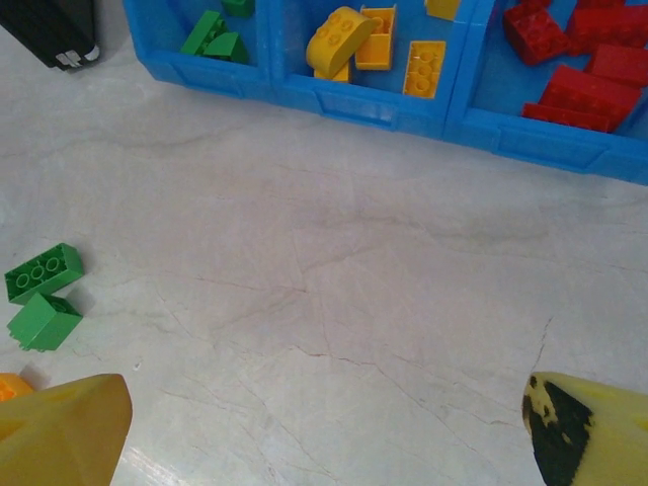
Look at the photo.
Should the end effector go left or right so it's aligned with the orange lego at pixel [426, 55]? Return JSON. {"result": "right"}
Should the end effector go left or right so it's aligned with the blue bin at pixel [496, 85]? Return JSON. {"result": "right"}
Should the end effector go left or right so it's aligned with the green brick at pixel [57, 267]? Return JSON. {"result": "left"}
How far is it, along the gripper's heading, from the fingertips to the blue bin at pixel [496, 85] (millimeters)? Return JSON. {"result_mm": 325}
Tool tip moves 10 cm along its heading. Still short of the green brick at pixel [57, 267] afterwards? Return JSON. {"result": true}
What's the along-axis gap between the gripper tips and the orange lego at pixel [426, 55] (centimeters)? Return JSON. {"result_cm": 34}
